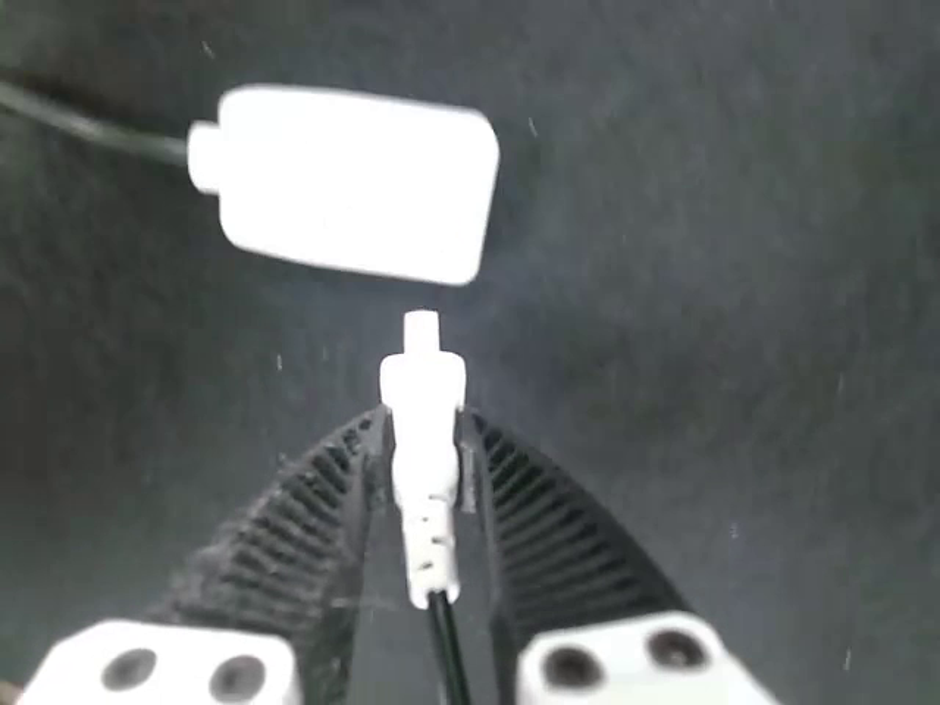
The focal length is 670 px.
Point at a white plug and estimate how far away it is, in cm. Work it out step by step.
Pixel: (338, 179)
Opposite edges: (189, 158), (490, 201)
Apparent size = sqrt((490 - 189)^2 + (201 - 158)^2) = 304 px
Real size ≈ 5.5 cm
Depth = focal length * real size / apparent size = 670 * 5.5 / 304 = 12.1 cm
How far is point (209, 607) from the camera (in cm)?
8.3
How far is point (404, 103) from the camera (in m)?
0.133
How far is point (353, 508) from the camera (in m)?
0.102
